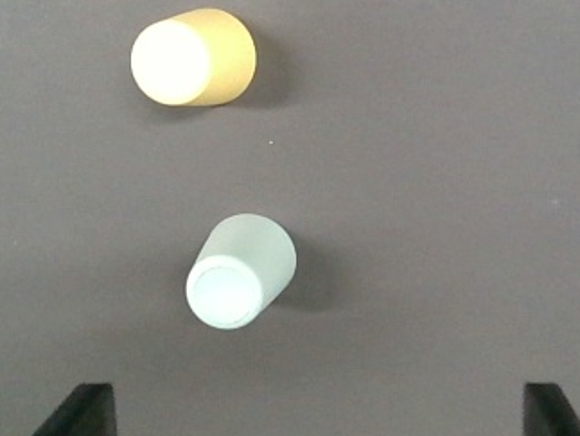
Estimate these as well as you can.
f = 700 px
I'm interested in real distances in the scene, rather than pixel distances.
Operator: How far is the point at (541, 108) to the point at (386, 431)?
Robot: 0.305 meters
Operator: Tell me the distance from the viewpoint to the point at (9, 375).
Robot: 0.657 meters
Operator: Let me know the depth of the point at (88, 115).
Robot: 0.579 meters
